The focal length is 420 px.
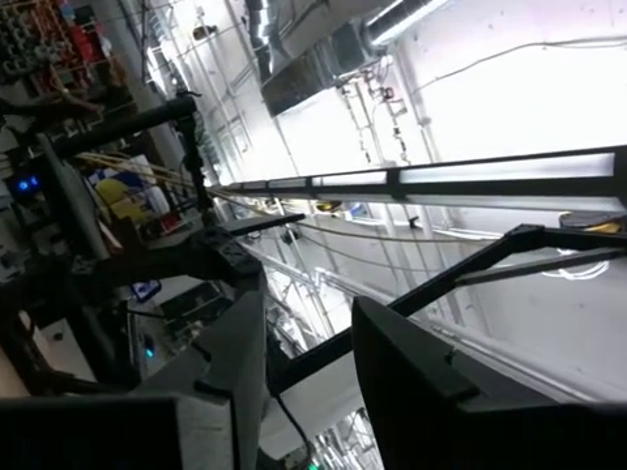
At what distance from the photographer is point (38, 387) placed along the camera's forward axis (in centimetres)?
54.4

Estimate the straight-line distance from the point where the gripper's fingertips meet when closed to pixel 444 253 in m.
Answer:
2.377

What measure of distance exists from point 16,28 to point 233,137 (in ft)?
5.964

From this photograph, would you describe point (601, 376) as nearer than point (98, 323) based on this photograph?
No

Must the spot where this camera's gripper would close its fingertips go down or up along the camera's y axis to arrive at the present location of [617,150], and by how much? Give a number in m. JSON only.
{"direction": "up", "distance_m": 0.237}

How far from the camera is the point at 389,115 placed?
2.304m

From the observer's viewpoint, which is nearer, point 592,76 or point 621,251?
point 621,251

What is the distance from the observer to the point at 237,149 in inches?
151.68

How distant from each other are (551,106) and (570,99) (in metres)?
0.069

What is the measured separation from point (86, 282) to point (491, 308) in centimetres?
233.4

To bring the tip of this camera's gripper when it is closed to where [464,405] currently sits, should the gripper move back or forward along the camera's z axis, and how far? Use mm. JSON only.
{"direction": "back", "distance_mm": 50}

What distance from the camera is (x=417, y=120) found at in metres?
2.184

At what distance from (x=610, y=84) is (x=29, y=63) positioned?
9.545ft

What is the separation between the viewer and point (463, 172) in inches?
61.05

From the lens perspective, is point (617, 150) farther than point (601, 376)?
No

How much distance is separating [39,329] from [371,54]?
48.42 inches

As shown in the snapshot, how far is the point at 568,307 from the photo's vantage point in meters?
2.070

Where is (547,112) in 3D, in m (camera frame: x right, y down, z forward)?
(0.861, -0.451, 1.640)

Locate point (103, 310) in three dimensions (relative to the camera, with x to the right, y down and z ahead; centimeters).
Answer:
(-41.5, 14.9, 79.9)

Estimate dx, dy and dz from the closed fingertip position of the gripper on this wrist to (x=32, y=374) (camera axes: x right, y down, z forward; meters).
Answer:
(-0.383, 0.170, 0.427)

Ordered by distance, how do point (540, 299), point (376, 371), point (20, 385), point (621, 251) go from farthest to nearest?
point (540, 299) > point (621, 251) > point (20, 385) > point (376, 371)

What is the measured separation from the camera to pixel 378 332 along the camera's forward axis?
0.087 metres

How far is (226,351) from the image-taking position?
0.072 meters

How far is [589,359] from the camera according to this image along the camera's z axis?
2063mm

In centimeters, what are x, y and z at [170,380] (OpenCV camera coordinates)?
(-2.1, 2.2, 6.1)

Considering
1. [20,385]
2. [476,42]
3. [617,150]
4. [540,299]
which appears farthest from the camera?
[540,299]

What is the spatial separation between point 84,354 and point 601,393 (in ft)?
7.314
